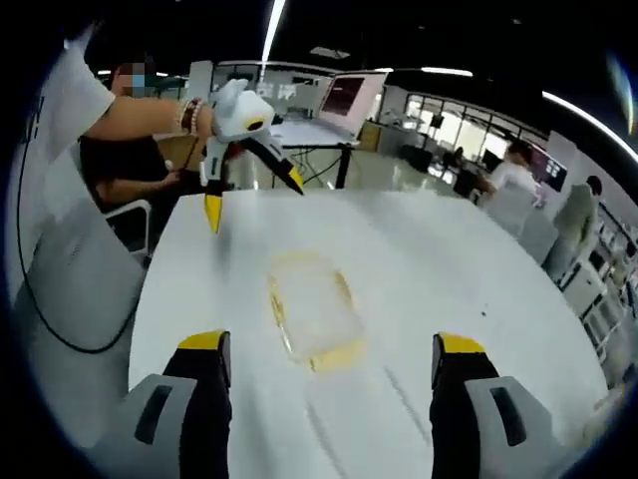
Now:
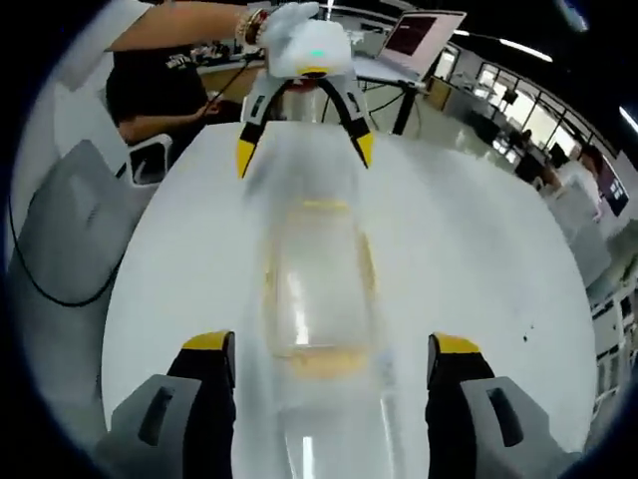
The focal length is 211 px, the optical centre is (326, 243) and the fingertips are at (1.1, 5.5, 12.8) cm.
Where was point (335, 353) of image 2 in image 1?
[336, 351]
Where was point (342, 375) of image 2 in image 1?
[345, 367]
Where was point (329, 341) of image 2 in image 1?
[329, 344]
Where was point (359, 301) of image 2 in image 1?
[344, 314]
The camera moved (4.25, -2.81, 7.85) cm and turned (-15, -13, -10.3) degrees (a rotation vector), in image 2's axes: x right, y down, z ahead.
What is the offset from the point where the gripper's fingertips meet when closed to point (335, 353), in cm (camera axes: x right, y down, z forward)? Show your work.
In image 1: (336, 351)
Lens distortion: small
Without the rotation = (336, 351) rotated by (15, 13, 10.3) degrees = (368, 294)
Disparity in y = 294 - 353 = -59 px
Pixels from centre = 294 - 243 = 51 px
Depth = (focal length × move down - pixels from centre × move ahead) / disparity = (211 × (-2.81) - 51 × 7.85) / (-59) = (-592.91 - 400.35) / (-59) = -993.26 / (-59) = 16.8 cm
Right of the camera ≈ 0.8 cm
Down from the camera ≈ 9.7 cm
From the fingertips = (right, down, depth) - fingertips = (0.8, 9.7, 16.8) - (1.1, 5.5, 12.8) = (-0.3, 4.2, 4.0) cm
Between the fingers? no
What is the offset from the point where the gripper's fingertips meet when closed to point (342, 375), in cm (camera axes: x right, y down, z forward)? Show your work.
In image 1: (345, 367)
Lens distortion: significant, but it mostly cancels in the depth
Without the rotation = (345, 367) rotated by (15, 13, 10.3) degrees = (374, 309)
Disparity in y = 309 - 375 = -66 px
Pixels from centre = 309 - 243 = 66 px
Depth = (focal length × move down - pixels from centre × move ahead) / disparity = (211 × (-2.81) - 66 × 7.85) / (-66) = (-592.91 - 518.1) / (-66) = -1111.01 / (-66) = 16.8 cm
Right of the camera ≈ 1.4 cm
Down from the camera ≈ 12.3 cm
From the fingertips = (right, down, depth) - fingertips = (1.4, 12.3, 16.8) - (1.1, 5.5, 12.8) = (0.3, 6.8, 4.0) cm
Between the fingers? no
